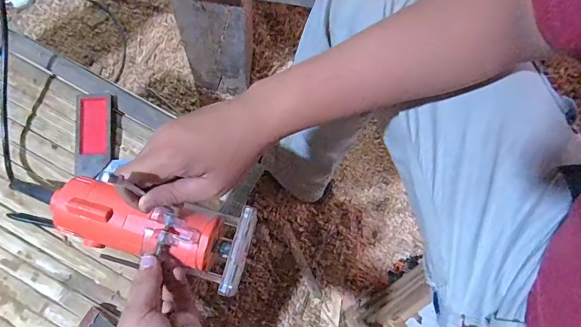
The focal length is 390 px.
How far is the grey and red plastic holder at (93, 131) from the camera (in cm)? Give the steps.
Edge pixels: (96, 94), (93, 178)
Physical size ~ 10.2 cm
Size in the image = sqrt((96 - 93)**2 + (178 - 94)**2) = 84 px
Distance from the camera = focal length * physical size / size in the image = 390 * 10.2 / 84 = 47.4 cm
